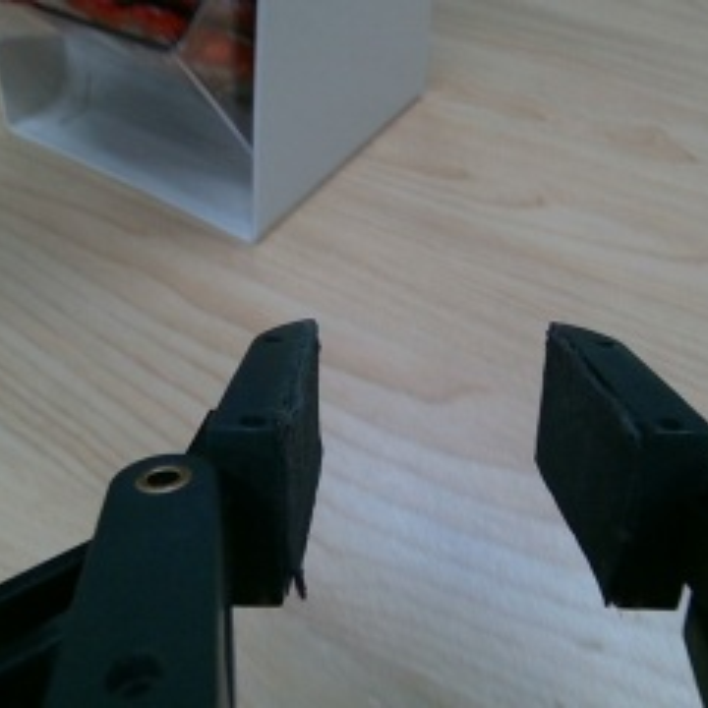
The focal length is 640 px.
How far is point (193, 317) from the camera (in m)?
0.213
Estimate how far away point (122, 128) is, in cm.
27.7
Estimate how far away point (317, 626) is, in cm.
15.2
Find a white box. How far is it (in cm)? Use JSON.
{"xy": [107, 101], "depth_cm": 28.8}
